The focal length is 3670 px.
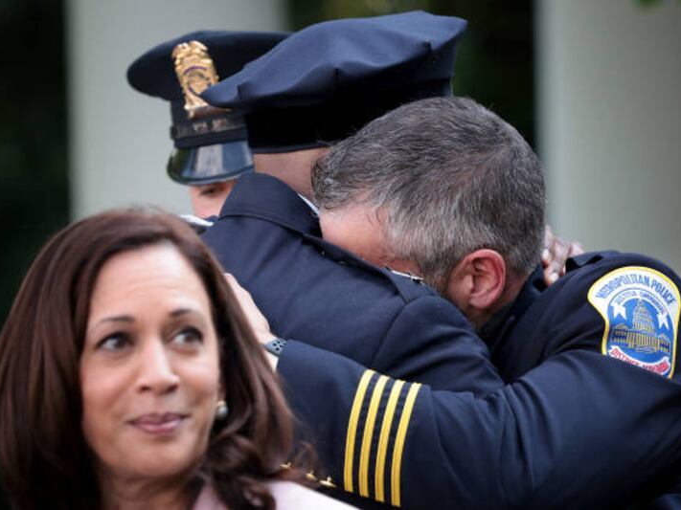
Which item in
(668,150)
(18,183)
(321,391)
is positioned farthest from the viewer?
(18,183)

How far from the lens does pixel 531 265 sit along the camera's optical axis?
5898mm

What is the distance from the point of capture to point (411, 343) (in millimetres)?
5492

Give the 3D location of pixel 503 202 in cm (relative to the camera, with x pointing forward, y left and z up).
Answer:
(573, -25, 8)

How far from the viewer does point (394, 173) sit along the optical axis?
572 centimetres

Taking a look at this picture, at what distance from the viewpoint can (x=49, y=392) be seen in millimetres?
4634

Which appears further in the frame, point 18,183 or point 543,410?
point 18,183

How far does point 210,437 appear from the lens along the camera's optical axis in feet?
15.9

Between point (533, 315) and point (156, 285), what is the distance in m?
1.30

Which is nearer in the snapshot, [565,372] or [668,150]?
[565,372]

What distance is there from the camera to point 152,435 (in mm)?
4618

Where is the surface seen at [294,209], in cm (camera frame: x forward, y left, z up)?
(597, 7, 7)

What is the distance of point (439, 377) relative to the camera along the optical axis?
5500 mm

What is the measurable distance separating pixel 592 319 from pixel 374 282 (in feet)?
1.11

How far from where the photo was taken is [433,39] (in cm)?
613

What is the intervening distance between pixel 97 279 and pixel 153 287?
0.07 metres

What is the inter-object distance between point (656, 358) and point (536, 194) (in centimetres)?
39

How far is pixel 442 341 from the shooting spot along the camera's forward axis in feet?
18.1

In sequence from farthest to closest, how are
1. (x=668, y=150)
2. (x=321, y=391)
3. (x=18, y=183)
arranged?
1. (x=18, y=183)
2. (x=668, y=150)
3. (x=321, y=391)

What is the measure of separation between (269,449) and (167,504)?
0.19 metres

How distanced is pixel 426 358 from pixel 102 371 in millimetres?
995

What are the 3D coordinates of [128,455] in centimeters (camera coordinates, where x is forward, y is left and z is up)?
(464, 27, -25)

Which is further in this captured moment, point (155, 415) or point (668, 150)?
point (668, 150)
